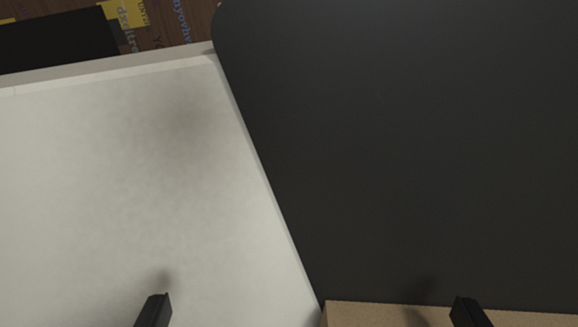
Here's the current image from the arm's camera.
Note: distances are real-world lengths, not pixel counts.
The segment joining the point at [354, 66] and the point at [138, 201] has a length of 8.6 cm.
Along the camera's viewing axis, the point at [138, 201] is 11.8 cm out.
The camera sees the point at [126, 270] at a depth of 13.6 cm.
The image puts the point at [190, 111] at a depth of 10.1 cm.
A straight line from the point at [332, 193] to the point at [322, 300] would be 5.6 cm long.
The Euclidean distance from the point at [333, 148] to the point at [190, 111] measures 4.5 cm.
Measured from the camera, the closer of the point at [332, 193] and the point at [322, 300] is the point at [332, 193].
